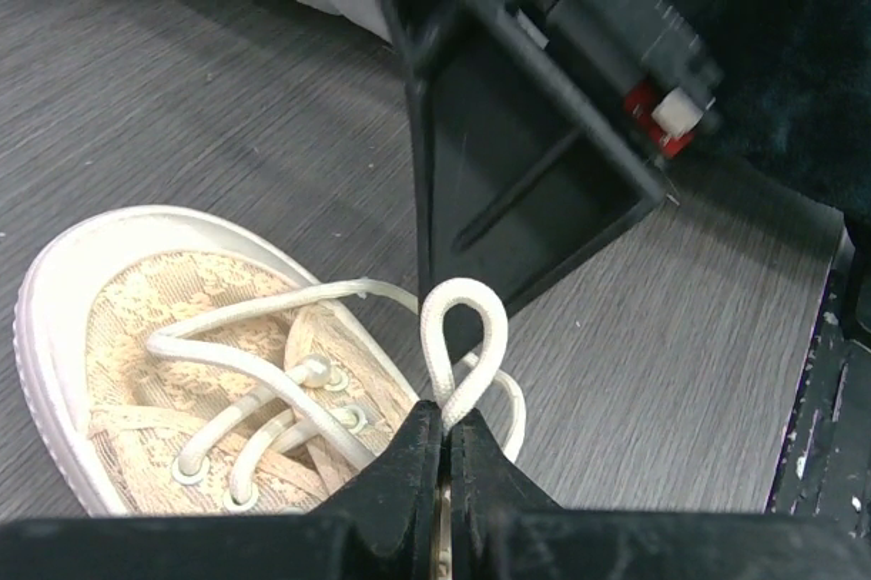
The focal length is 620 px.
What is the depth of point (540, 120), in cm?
14.4
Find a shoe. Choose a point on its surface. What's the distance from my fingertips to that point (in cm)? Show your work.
Where the fingertips would meet: at (444, 419), depth ≈ 14.9 cm
Shoe: at (217, 392), depth ≈ 16.9 cm
Forward = object depth − fingertip depth = 16.9 − 14.9 = 2.0 cm
Right of the fingertips ≈ -6.3 cm
Down from the fingertips ≈ -0.5 cm
Total distance = √(forward² + right² + down²) = √(2.0² + (-6.3)² + (-0.5)²) = 6.6 cm
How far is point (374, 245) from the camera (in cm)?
26.4
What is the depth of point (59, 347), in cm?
16.0
